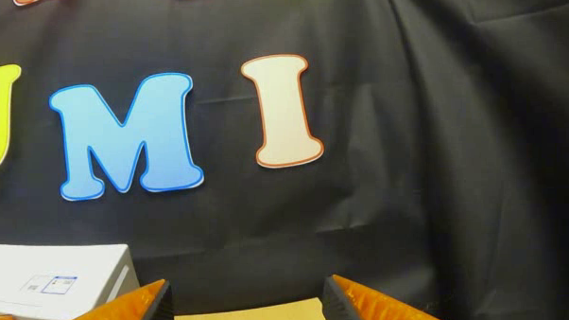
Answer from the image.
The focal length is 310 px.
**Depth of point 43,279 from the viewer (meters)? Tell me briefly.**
Relative to the camera, point 43,279 sits at a depth of 0.329 meters.

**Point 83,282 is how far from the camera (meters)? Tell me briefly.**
The depth of point 83,282 is 0.351 meters.

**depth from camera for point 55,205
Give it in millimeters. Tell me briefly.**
The distance between the lens and point 55,205 is 535 millimeters.

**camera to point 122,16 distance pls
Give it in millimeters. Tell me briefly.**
The z-distance from the camera to point 122,16 is 572 millimeters.

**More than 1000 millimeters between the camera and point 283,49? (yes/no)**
no

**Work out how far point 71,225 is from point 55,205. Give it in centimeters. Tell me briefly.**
distance from point 71,225 to point 55,205 is roughly 6.5 centimeters

